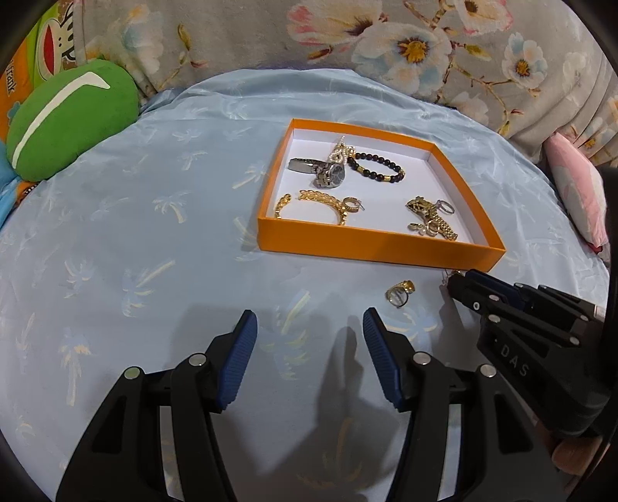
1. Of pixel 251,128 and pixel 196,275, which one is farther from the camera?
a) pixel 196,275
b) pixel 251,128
b)
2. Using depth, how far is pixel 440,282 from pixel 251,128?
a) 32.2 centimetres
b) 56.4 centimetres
a)
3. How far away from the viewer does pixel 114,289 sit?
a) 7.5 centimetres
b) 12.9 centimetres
b)
